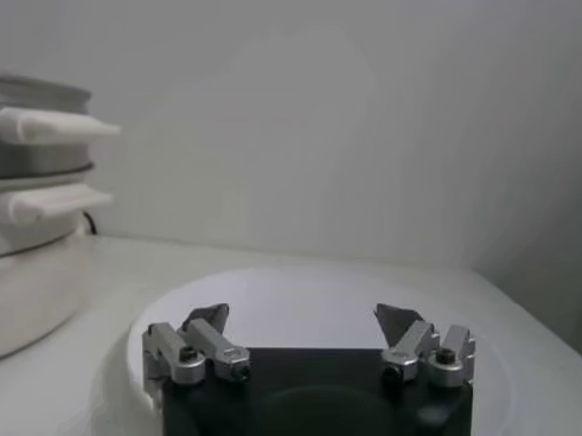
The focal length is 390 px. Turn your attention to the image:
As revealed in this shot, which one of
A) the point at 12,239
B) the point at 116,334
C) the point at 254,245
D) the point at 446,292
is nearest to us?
the point at 12,239

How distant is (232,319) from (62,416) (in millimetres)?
170

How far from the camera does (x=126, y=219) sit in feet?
2.115

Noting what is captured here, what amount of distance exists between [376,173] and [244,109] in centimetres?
22.8

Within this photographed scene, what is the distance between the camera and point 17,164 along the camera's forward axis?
0.923 ft

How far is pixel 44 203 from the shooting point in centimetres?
28.3

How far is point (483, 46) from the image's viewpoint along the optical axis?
0.562 metres

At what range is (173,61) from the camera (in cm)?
59.4

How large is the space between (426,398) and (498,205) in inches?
22.08

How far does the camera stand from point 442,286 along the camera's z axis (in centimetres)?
57.0

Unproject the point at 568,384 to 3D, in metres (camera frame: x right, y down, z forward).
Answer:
(0.251, 0.151, 0.352)

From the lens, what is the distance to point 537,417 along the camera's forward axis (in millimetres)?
303

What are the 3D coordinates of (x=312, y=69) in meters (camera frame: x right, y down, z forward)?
(0.031, -0.221, 0.579)

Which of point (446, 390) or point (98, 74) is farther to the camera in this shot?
point (98, 74)

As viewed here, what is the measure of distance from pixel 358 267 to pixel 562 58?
0.423 meters

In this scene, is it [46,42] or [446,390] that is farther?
[46,42]

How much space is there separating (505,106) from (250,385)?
1.957 ft

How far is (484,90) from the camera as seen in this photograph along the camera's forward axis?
0.577 meters

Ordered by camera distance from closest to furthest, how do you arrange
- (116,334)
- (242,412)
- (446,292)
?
(242,412) < (116,334) < (446,292)

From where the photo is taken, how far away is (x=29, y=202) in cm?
27.6

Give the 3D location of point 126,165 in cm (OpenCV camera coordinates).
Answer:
(-26.8, -8.6, 62.5)

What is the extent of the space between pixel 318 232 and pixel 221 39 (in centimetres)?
33.3

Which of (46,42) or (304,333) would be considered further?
(46,42)
